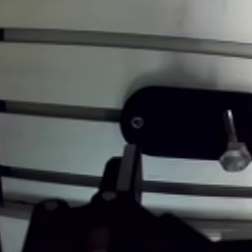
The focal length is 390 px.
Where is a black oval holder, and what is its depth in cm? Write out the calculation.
Position in the image: (177, 124)
Endpoints: (197, 159), (209, 89)
Apparent size = √((209 - 197)² + (159 - 89)²) = 71 px
Real size ≈ 4.4 cm
Depth = focal length · real size / apparent size = 390 · 4.4 / 71 = 24.2 cm
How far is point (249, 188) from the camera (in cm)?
27.4
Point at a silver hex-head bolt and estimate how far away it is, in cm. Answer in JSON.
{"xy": [233, 141], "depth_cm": 21.7}
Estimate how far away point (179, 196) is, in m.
0.272
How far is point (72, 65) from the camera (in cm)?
24.6
